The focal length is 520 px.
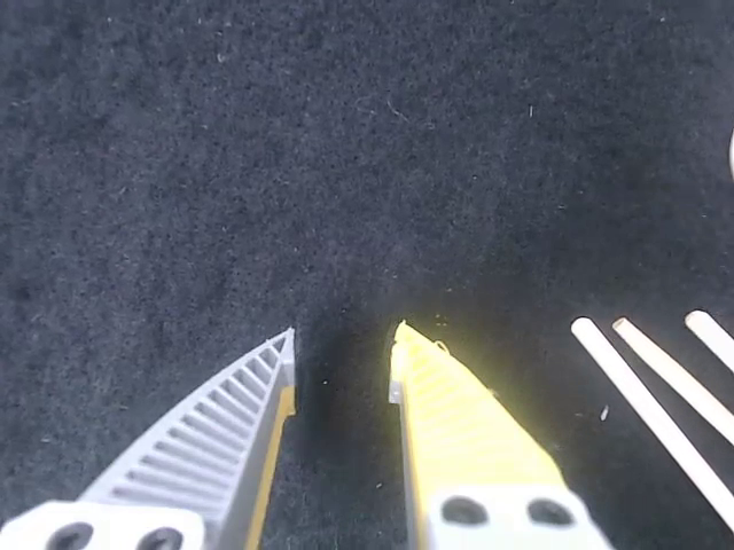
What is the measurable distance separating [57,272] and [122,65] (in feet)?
0.179

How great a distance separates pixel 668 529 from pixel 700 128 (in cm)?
10.8

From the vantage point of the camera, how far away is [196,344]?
0.438 ft

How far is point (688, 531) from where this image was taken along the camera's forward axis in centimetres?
14.0

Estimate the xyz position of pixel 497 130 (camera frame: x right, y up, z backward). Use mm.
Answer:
(38, 36, -138)

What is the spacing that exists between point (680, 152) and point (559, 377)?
0.226ft

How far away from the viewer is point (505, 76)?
5.46 inches

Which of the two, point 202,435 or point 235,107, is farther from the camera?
point 235,107

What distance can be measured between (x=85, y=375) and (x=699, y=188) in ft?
0.551

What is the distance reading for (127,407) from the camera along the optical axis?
0.433 ft

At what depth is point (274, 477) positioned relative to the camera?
13.4cm

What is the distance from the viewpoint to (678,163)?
0.141m

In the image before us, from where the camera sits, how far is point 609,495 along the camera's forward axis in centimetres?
13.9

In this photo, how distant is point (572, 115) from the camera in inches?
5.49

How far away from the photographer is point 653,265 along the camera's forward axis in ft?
0.461

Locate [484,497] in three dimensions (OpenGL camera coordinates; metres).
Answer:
(0.018, -0.032, -0.073)

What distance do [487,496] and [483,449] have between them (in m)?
0.012

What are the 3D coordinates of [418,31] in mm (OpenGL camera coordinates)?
(17, 62, -138)

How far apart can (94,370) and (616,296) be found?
13.7 centimetres

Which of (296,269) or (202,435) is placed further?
(296,269)
